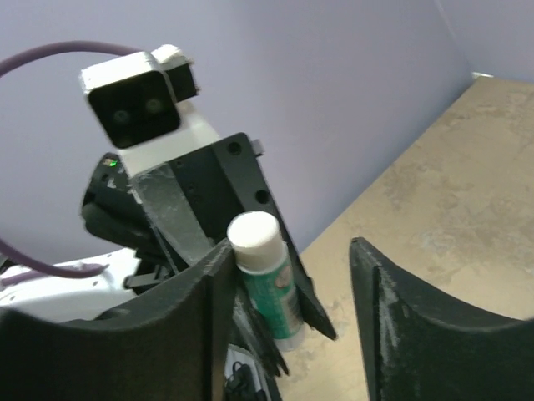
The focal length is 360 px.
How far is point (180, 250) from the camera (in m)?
0.178
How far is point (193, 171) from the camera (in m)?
0.208
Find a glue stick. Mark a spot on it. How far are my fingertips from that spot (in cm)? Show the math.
Where the fingertips would meet: pixel (294, 269), depth ~ 14.8 cm
Glue stick: pixel (259, 246), depth ~ 12.6 cm
Ahead = object depth - fingertip depth = 12.6 - 14.8 = -2.2 cm
Right of the fingertips ~ -1.2 cm
Down from the fingertips ~ -1.2 cm
Distance = sqrt(ahead**2 + right**2 + down**2) = sqrt((-2.2)**2 + (-1.2)**2 + (-1.2)**2) = 2.8 cm
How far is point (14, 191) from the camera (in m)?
0.625
